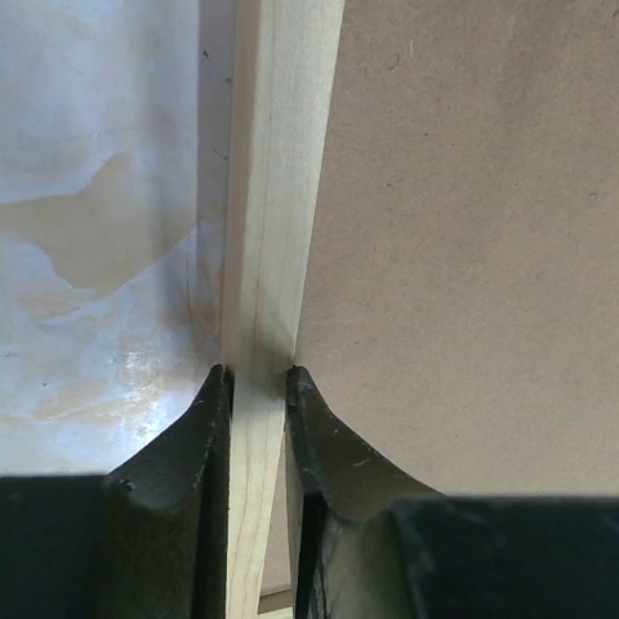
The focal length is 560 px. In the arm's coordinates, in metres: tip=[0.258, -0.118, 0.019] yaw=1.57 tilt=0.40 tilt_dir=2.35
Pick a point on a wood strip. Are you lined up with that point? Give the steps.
Wood strip: pixel (288, 31)
Where the gripper would land: (262, 381)
Error right in the image ≈ 0.005 m
Error up in the image ≈ 0.084 m
Image right, in the arm's axes = (cos(yaw), sin(yaw)) = (cos(1.57), sin(1.57)) = (0.001, 1.000)
Image up, in the arm's axes = (-sin(yaw), cos(yaw)) = (-1.000, 0.001)
Move = error right × image right + error up × image up = 0.005 × (0.001, 1.000) + 0.084 × (-1.000, 0.001) = (-0.084, 0.005) m
Target = tip + move = (0.258, -0.118) + (-0.084, 0.005) = (0.174, -0.113) m
Distance to move = √((-0.084)² + 0.005²) = 0.084 m
Lined up (within 0.02 m)? 0.084 ≥ 0.02, so no
